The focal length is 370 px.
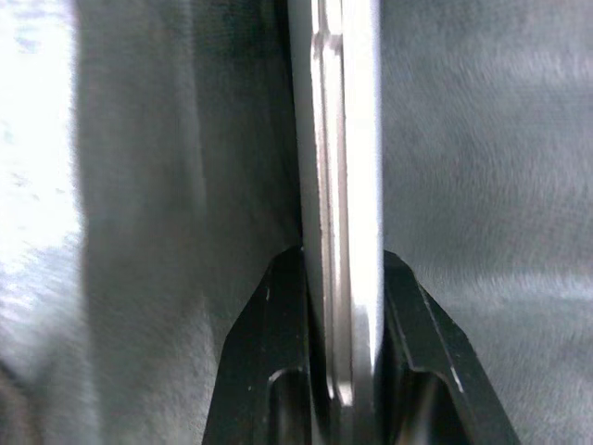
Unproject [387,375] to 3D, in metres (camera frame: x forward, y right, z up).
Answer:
(0.063, 0.016, -0.026)

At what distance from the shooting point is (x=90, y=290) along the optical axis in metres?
0.083

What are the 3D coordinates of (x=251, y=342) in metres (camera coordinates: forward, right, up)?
(0.061, -0.008, -0.020)

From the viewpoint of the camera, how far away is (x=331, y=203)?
0.192 feet

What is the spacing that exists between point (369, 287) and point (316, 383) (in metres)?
0.021

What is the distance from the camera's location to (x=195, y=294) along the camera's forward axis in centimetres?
9.1

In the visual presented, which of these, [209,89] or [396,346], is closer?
[396,346]

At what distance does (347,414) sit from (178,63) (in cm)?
8.4

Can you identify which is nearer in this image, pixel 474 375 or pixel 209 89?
pixel 474 375

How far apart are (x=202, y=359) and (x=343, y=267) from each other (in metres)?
0.052

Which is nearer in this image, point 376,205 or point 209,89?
point 376,205

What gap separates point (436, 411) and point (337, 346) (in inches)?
0.72

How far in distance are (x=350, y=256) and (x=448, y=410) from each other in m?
0.028

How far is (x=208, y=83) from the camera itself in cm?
9.0

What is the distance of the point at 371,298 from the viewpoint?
0.062 metres

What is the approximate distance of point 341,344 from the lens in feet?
0.203

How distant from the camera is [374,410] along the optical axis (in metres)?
0.063

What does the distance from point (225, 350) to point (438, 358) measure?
0.035m

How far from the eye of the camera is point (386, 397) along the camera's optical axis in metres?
0.064

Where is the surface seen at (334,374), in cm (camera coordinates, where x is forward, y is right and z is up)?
(6.3, 0.6, -2.6)

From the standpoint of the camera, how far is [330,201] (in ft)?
0.192
